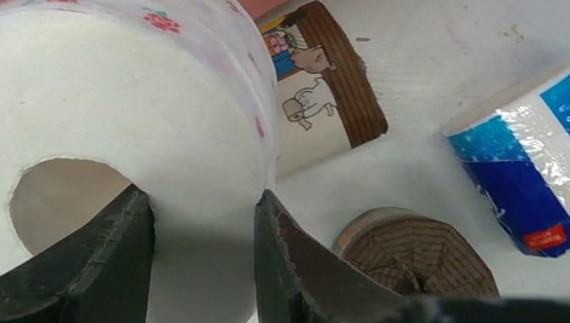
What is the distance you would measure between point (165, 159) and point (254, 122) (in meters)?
0.024

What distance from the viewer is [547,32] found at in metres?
0.464

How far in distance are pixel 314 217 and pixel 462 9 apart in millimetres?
224

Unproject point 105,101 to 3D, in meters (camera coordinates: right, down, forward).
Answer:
(-0.042, -0.014, 0.117)

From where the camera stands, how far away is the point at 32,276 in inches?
3.14

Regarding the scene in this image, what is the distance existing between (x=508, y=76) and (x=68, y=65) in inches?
17.00

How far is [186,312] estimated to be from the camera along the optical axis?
0.492 feet

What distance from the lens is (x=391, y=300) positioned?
0.251 feet

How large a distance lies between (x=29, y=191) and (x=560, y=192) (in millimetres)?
345

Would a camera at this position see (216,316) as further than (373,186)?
No

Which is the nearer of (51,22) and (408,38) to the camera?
(51,22)

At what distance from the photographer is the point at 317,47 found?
378 mm

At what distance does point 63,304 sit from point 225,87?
6.7 centimetres

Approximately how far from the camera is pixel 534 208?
382 mm

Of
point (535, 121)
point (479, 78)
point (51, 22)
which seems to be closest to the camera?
point (51, 22)

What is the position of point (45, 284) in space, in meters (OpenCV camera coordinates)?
(-0.036, 0.019, 0.076)

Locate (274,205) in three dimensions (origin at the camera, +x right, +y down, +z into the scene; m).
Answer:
(-0.003, 0.010, 0.126)

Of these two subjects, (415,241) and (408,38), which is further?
(408,38)

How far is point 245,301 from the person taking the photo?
15.2cm

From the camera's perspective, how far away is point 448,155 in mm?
474

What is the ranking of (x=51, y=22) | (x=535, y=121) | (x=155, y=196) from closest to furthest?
(x=51, y=22) → (x=155, y=196) → (x=535, y=121)

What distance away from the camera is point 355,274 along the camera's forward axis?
87mm

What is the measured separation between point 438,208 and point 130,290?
1.314 ft
